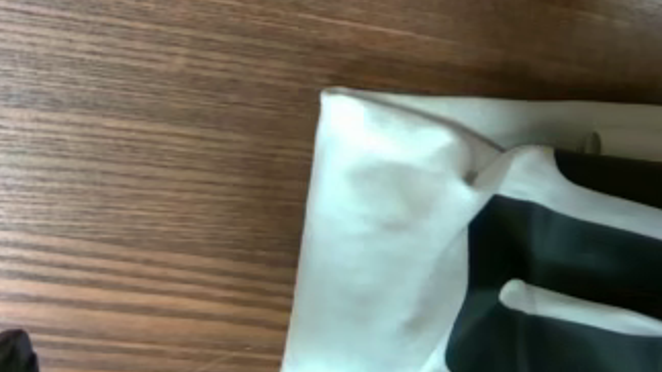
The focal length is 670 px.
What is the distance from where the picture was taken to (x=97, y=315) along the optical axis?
19.7 centimetres

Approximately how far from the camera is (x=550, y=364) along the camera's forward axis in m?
0.17

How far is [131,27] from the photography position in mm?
158

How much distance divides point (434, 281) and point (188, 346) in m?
0.08

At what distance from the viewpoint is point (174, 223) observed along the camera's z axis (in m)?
0.19

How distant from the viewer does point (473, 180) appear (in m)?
0.17

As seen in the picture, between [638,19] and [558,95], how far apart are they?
3.0 centimetres

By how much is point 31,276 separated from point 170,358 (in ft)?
0.16

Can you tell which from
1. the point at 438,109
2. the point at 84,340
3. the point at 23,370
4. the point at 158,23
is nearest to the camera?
the point at 23,370

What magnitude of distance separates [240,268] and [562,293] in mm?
90

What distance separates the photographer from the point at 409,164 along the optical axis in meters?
0.16

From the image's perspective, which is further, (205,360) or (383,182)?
(205,360)

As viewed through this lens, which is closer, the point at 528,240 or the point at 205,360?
the point at 528,240

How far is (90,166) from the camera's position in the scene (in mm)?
174

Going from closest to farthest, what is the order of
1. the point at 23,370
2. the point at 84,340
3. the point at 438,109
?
the point at 23,370 < the point at 438,109 < the point at 84,340

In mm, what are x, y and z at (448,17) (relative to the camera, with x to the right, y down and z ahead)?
(31, -44, 169)

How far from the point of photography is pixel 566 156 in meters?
0.17

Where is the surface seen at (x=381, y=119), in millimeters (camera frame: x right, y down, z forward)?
(13, -17, 163)

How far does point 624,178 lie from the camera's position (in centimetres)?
16.7

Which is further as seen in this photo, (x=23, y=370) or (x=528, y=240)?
(x=528, y=240)

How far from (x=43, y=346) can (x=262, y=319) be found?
63mm

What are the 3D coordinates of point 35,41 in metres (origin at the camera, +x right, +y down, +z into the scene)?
(-0.069, -0.034, 0.156)

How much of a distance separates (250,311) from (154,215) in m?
0.04
